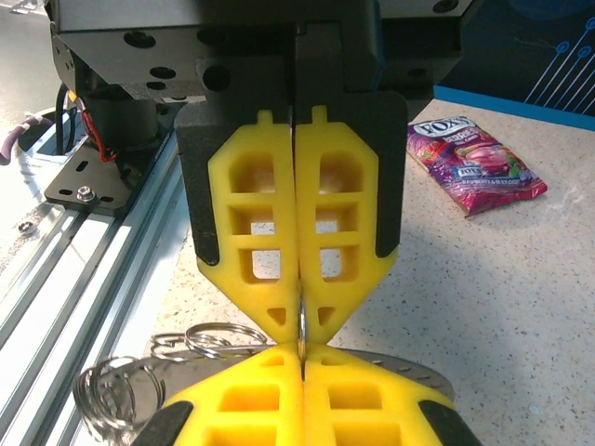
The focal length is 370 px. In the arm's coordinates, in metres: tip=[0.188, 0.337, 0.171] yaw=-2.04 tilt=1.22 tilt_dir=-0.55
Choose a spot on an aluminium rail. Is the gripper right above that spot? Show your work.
Aluminium rail: pixel (64, 269)
Spot straight below the gripper: below the image
Gap right in the image ≈ -0.151 m
Gap up in the image ≈ 0.124 m
Image right, in the arm's axes = (cos(yaw), sin(yaw)) = (cos(-2.04), sin(-2.04)) = (-0.452, -0.892)
Image up, in the arm's axes = (-sin(yaw), cos(yaw)) = (0.892, -0.452)
Move = gap right × image right + gap up × image up = -0.151 × (-0.452, -0.892) + 0.124 × (0.892, -0.452) = (0.179, 0.079) m
Goal = tip + move = (0.188, 0.337) + (0.179, 0.079) = (0.367, 0.416) m
Length of the move = √(0.179² + 0.079²) = 0.196 m
Lined up (within 0.02 m)? 0.196 ≥ 0.02, so no
